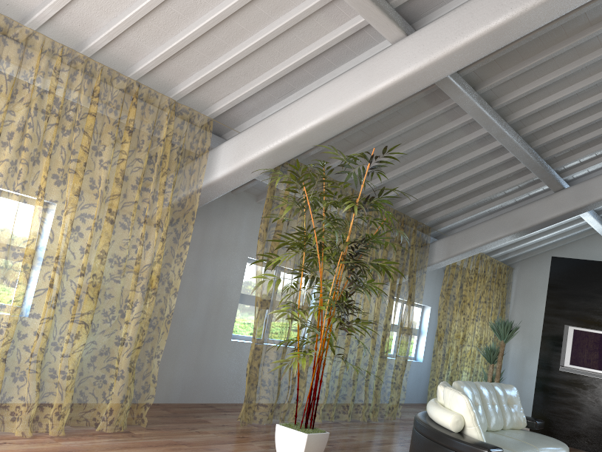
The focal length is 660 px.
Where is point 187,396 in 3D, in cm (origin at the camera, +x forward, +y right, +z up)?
(679, -115, -174)

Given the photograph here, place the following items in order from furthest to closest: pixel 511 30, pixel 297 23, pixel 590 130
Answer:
1. pixel 590 130
2. pixel 297 23
3. pixel 511 30

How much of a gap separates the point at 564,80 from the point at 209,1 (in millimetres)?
3686

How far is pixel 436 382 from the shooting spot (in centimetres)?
1866

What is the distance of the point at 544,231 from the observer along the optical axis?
1050 cm

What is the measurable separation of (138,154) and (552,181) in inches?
240

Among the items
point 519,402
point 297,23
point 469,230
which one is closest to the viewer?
point 297,23

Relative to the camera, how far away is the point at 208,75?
5117 millimetres

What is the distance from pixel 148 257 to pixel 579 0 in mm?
6840

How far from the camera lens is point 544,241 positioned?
430 inches

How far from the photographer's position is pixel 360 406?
11293mm

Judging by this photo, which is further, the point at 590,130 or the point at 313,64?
the point at 590,130

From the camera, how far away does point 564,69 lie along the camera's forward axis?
6052 mm

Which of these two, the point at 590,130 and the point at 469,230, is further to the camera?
the point at 469,230

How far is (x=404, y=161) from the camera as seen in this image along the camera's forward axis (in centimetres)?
728

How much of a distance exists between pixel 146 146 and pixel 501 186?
532cm

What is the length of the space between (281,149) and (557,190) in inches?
176

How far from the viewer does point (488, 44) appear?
4.53 meters

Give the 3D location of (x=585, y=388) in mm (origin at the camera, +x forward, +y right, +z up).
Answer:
(9040, 3930, -2243)

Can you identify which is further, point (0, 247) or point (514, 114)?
point (0, 247)

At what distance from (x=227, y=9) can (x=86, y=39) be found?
1.03m

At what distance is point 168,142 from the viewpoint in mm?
16369

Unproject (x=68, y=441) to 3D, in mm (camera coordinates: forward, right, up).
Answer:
(4456, -1550, -1431)
